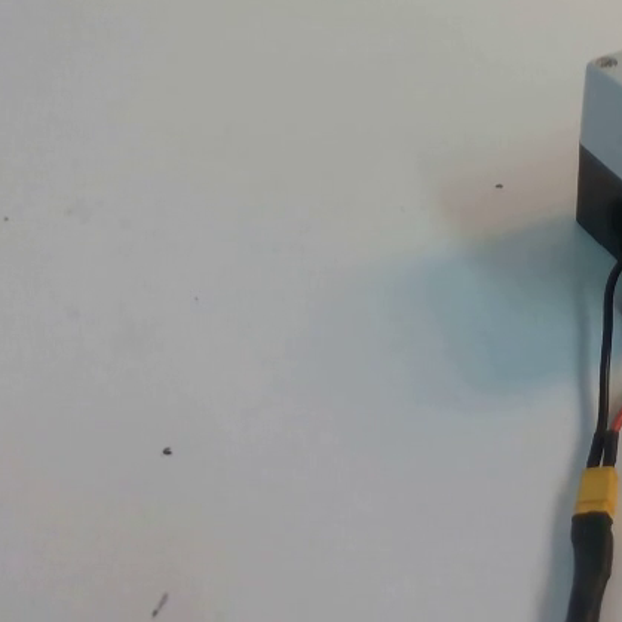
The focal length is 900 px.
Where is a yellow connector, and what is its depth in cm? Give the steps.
Pixel: (597, 489)
Opposite edges: (578, 488), (617, 493)
Apparent size = √((617 − 578)² + (493 − 488)²) = 39 px
Physical size ≈ 1.0 cm
Depth = focal length × physical size / apparent size = 900 × 1.0 / 39 = 23.1 cm
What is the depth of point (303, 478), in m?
0.266
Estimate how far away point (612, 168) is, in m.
0.300
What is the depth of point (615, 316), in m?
0.303
